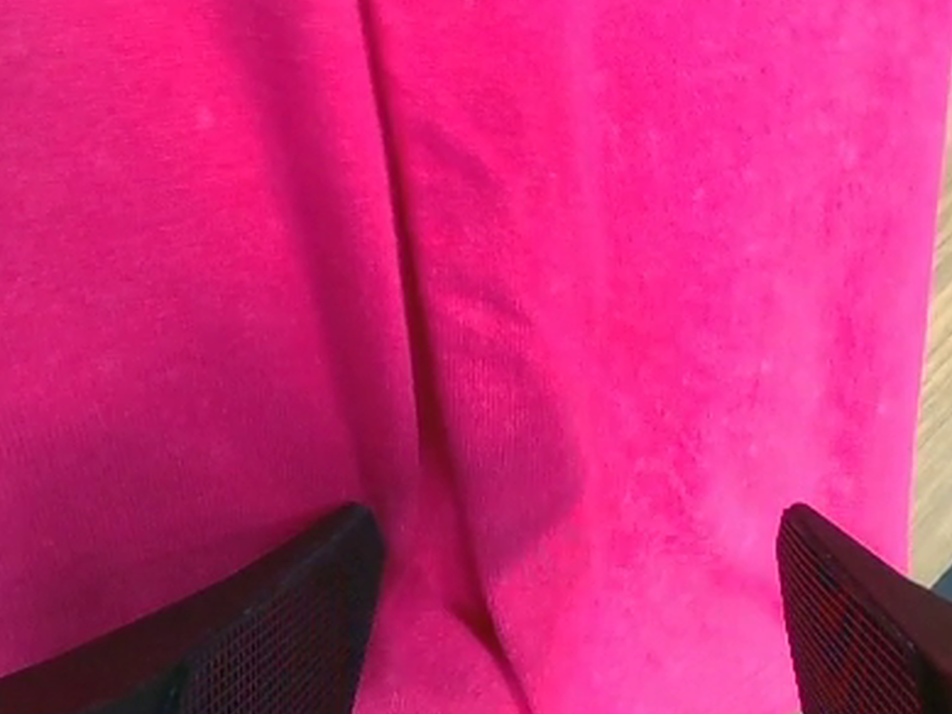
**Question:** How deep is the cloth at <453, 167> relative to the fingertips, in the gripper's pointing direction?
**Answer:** Roughly 0.024 m.

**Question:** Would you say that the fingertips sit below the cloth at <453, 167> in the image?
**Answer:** Yep.

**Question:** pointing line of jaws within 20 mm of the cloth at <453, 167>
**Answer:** Nope.

